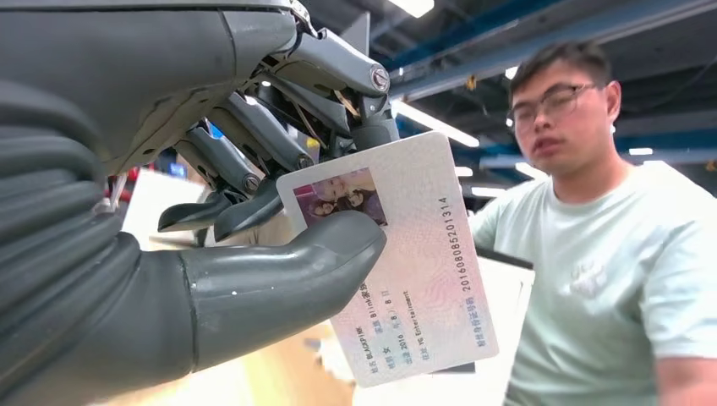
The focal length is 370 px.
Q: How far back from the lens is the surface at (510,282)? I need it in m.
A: It's 0.41 meters away.
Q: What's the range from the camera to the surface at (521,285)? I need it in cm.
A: Around 42 centimeters.
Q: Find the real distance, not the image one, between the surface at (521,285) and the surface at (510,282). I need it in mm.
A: Roughly 18 millimeters.
